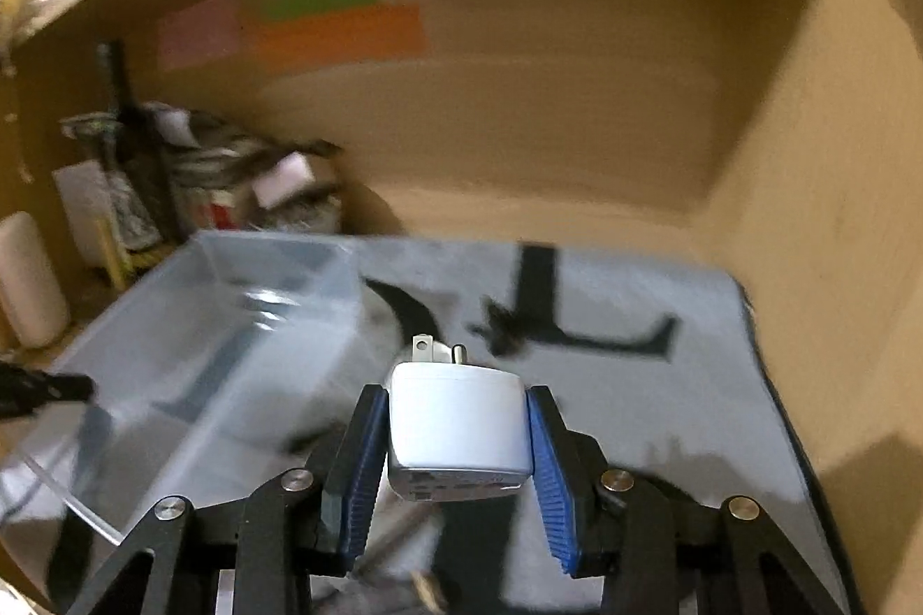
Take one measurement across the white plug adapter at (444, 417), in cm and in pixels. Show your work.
Physical size ~ 3.6 cm
Opposite edges: (389, 419), (528, 414)
Apparent size = sqrt((528 - 389)**2 + (419 - 414)**2) = 139 px
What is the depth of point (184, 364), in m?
0.307
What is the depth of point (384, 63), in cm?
41.4
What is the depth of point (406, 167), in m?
0.477
